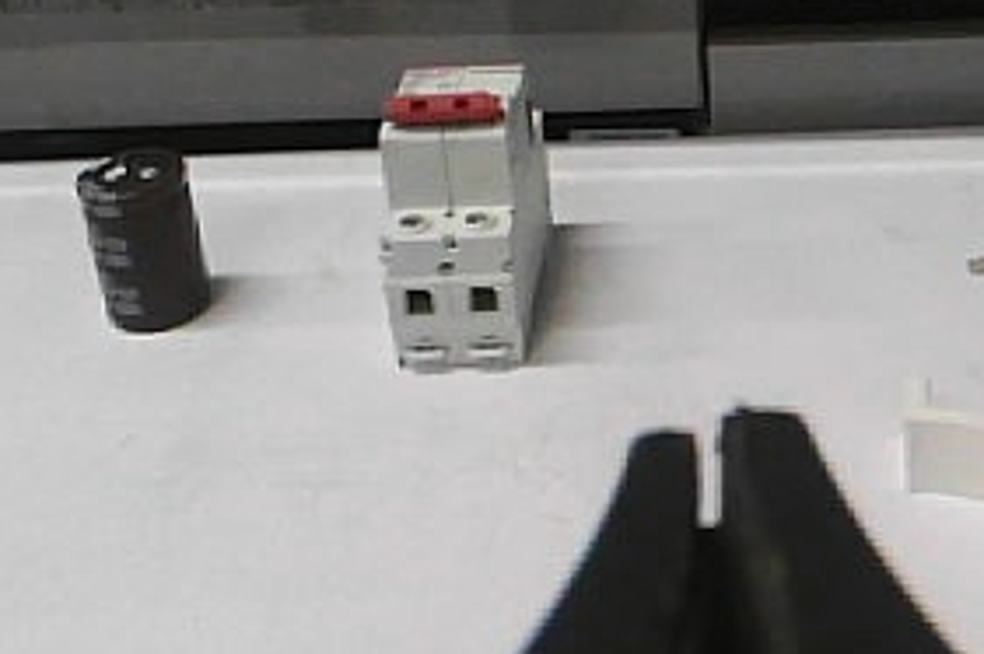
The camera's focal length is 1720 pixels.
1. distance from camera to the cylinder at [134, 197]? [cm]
48.4 cm
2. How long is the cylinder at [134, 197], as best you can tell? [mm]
53 mm
